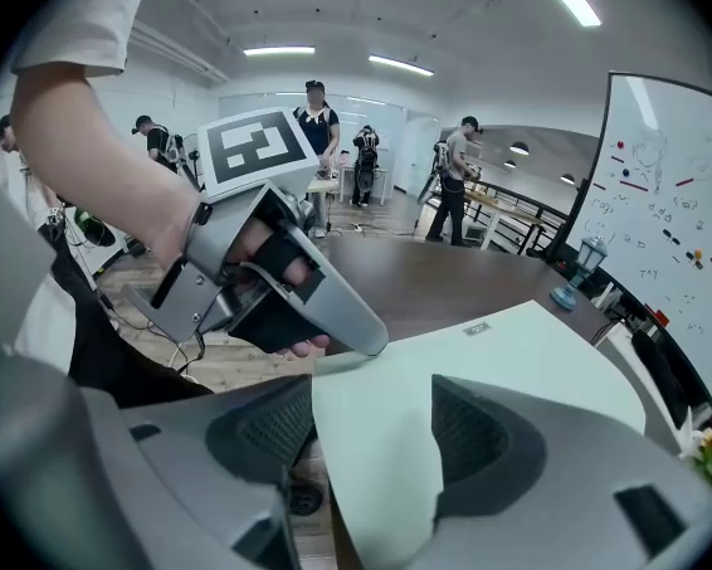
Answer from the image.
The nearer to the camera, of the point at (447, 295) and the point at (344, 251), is the point at (447, 295).
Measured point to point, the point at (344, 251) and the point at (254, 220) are twenty-eight centimetres apart.
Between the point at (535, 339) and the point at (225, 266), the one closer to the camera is the point at (225, 266).
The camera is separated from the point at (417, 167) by four hundred thirty-eight centimetres.
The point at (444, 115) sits three hundred thirty-eight centimetres from the camera.
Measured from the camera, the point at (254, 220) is eleven centimetres away.
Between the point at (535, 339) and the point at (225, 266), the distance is twenty-nine centimetres.
